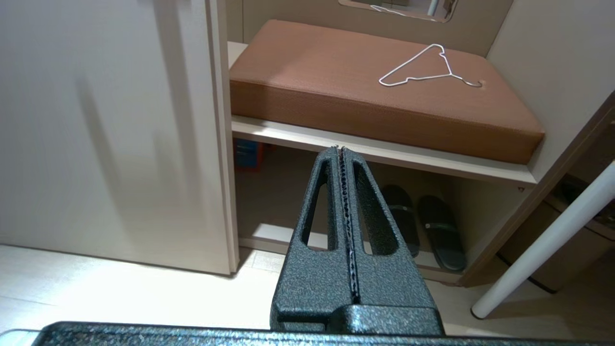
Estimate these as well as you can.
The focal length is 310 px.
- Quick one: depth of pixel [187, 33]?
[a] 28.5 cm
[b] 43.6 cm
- b
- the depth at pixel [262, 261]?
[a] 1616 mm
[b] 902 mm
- b
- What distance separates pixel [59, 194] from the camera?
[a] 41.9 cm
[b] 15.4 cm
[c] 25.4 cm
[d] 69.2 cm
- d
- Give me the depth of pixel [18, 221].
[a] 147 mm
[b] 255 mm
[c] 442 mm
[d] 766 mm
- d
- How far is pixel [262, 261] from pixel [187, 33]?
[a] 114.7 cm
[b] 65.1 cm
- b
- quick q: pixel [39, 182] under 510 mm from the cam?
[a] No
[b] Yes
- a
